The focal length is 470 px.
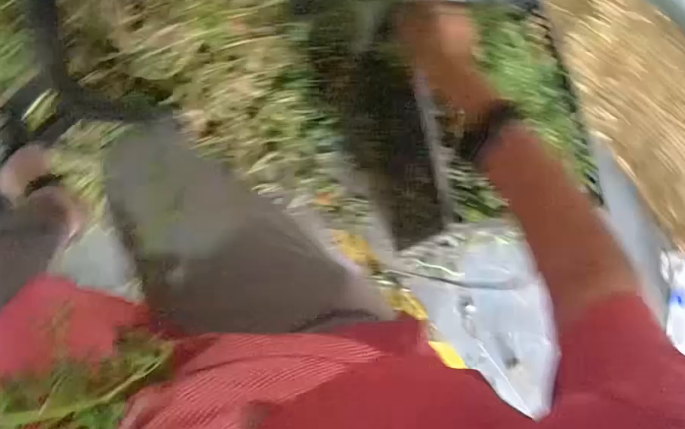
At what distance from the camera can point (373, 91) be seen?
0.971m

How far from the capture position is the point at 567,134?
0.781m

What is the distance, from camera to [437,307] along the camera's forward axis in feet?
3.268

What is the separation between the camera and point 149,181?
42.6cm

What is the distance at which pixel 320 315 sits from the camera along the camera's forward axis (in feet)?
1.309

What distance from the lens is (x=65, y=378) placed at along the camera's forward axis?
28.1 centimetres
